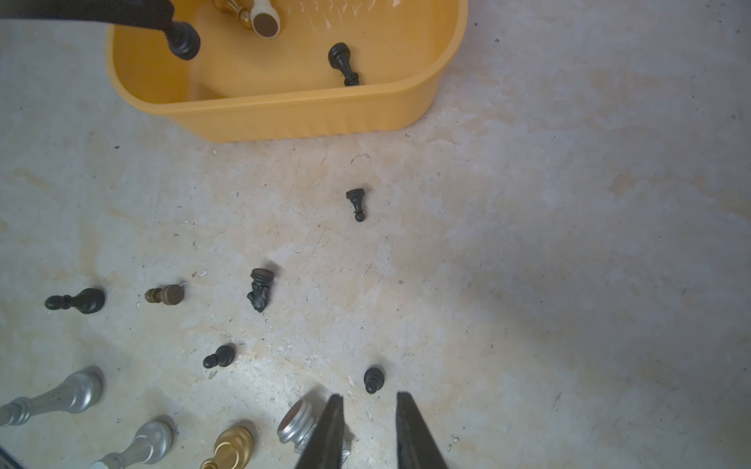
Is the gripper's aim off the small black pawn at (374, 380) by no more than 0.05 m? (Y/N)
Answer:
N
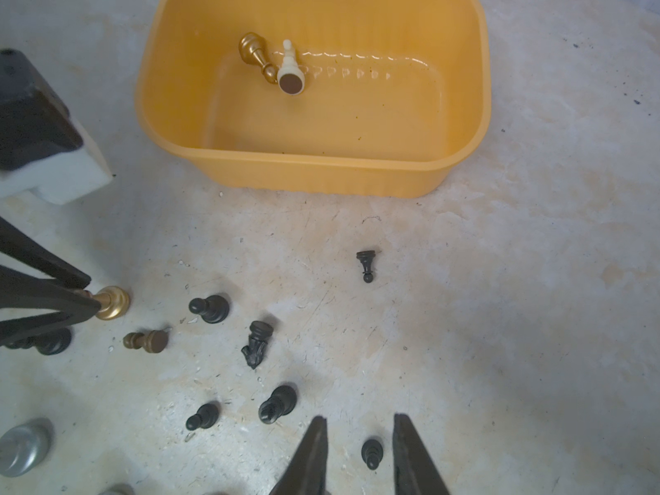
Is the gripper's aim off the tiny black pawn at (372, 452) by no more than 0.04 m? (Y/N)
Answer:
N
